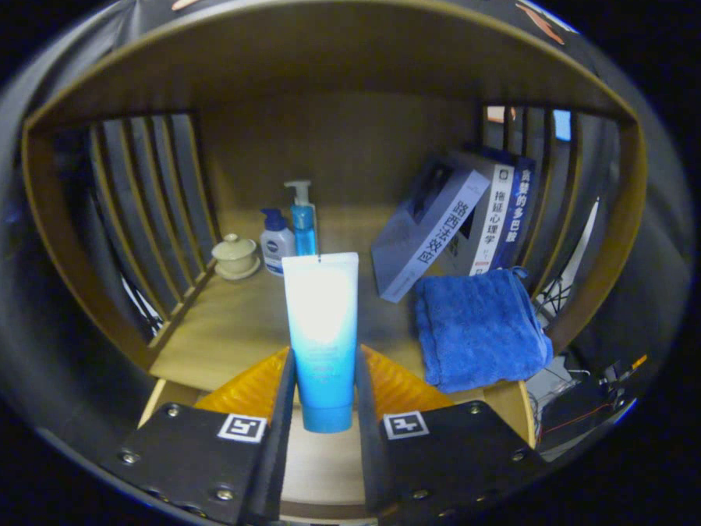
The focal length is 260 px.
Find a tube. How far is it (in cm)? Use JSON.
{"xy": [321, 339], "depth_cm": 12.7}
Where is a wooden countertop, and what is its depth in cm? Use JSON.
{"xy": [228, 331], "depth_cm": 34.5}
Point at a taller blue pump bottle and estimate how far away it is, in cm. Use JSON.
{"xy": [303, 222], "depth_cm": 40.8}
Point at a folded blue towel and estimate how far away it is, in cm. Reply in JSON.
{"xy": [480, 326], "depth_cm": 25.4}
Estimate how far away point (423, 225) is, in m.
0.34
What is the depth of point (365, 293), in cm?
41.7
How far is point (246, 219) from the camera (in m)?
0.49
